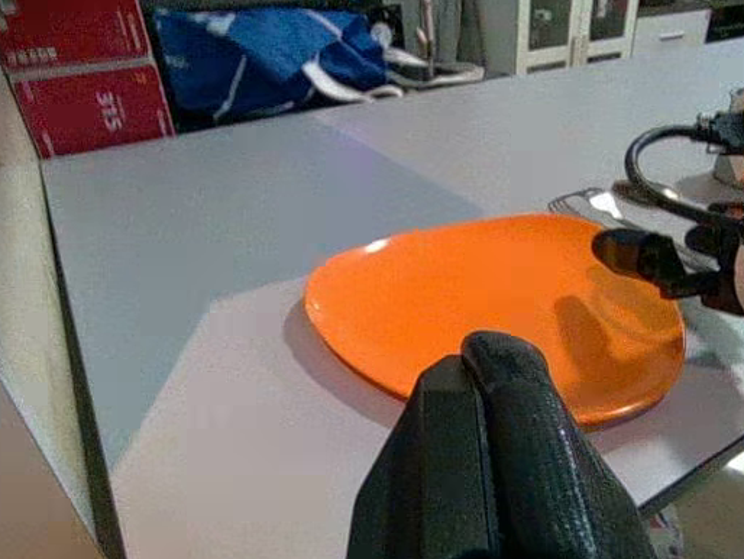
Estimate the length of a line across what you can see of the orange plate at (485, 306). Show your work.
Real size ≈ 23.2 cm
Opposite edges: (310, 280), (684, 336)
Size in pixels = √((684 - 310)² + (336 - 280)²) = 378 px
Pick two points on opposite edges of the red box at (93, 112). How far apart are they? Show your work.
Real size ≈ 8.3 cm
Opposite edges: (86, 73), (99, 146)
Size in pixels = √((99 - 86)² + (146 - 73)²) = 74 px
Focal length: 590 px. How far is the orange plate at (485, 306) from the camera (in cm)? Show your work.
Depth = focal length · real size / size in pixels = 590 · 23.2 / 378 = 36.2 cm
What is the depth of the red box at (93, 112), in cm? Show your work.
Depth = focal length · real size / size in pixels = 590 · 8.3 / 74 = 66.2 cm
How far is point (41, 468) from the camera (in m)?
0.21
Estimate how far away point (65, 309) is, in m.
0.42
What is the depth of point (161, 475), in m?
0.27
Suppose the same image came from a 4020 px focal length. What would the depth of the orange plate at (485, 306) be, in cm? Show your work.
Depth = focal length · real size / size in pixels = 4020 · 23.2 / 378 = 246.7 cm
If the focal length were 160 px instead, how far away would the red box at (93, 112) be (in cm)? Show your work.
Depth = focal length · real size / size in pixels = 160 · 8.3 / 74 = 17.9 cm
